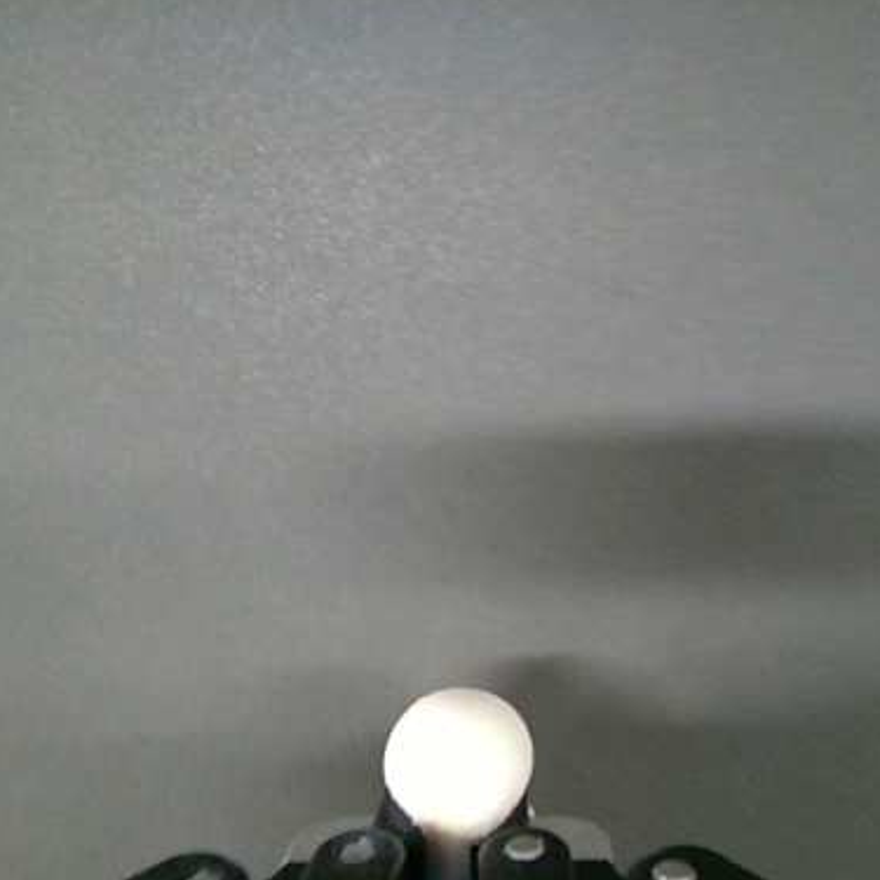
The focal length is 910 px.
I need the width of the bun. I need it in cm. 2.3 centimetres.
